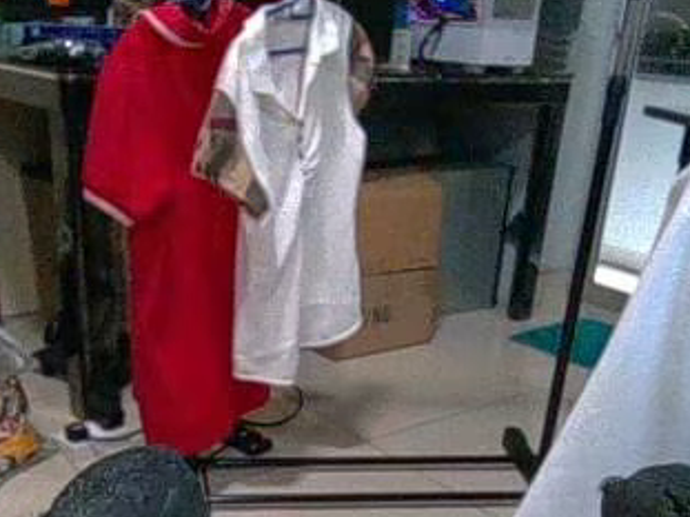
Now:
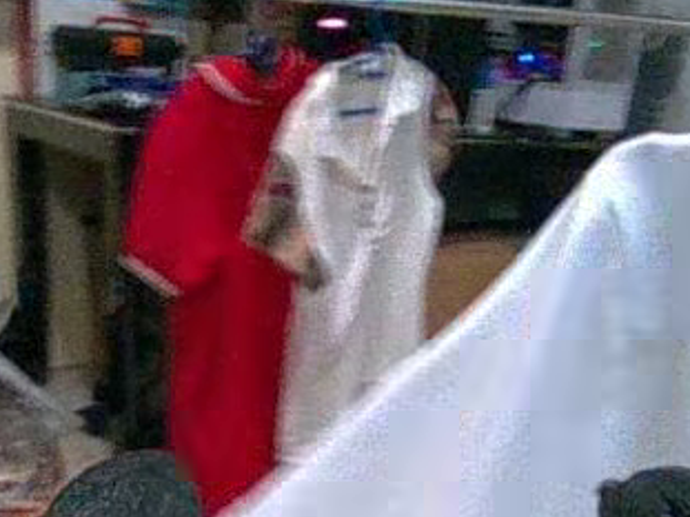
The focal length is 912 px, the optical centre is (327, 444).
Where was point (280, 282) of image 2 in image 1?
[227, 210]
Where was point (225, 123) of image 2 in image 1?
[168, 64]
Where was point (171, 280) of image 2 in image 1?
[125, 212]
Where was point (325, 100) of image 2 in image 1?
[256, 42]
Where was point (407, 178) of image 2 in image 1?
[332, 113]
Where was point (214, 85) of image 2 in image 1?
[156, 30]
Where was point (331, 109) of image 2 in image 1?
[262, 50]
